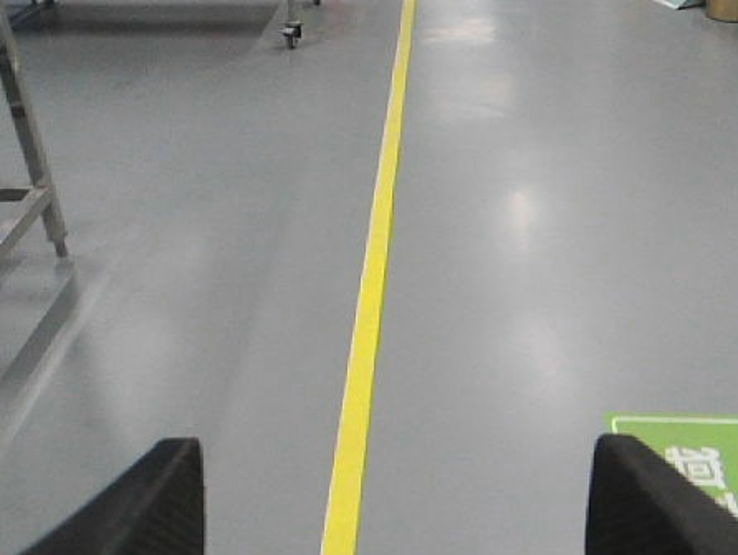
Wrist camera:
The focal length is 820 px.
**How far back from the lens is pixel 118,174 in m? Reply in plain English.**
That's 2.60 metres.

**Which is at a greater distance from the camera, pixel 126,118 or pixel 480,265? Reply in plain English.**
Pixel 126,118 lies farther out.

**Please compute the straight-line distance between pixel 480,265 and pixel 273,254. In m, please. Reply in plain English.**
Roughly 0.54 metres in a straight line.

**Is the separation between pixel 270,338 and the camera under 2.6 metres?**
yes

